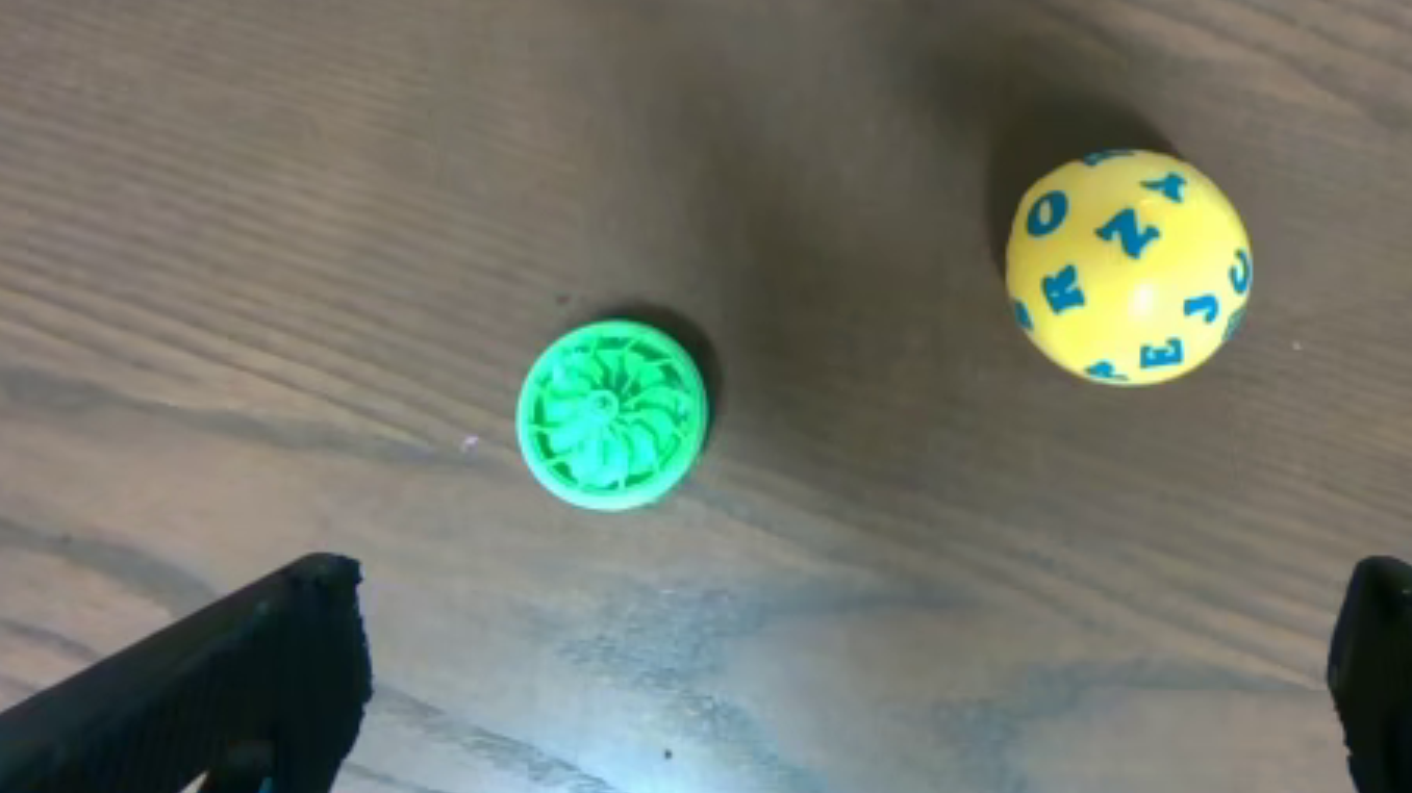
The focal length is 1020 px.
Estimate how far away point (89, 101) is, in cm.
32.1
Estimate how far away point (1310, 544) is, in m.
0.300
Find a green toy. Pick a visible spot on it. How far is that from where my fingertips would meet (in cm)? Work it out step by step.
Where the fingertips would meet: pixel (826, 614), depth ≈ 9.5 cm
Green toy: pixel (616, 404), depth ≈ 27.6 cm
Forward = object depth - fingertip depth = 27.6 - 9.5 = 18.1 cm
Right of the fingertips ≈ -5.9 cm
Down from the fingertips ≈ 0.7 cm
Total distance = √(forward² + right² + down²) = √(18.1² + (-5.9)² + 0.7²) = 19.1 cm
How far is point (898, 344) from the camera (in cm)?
31.1
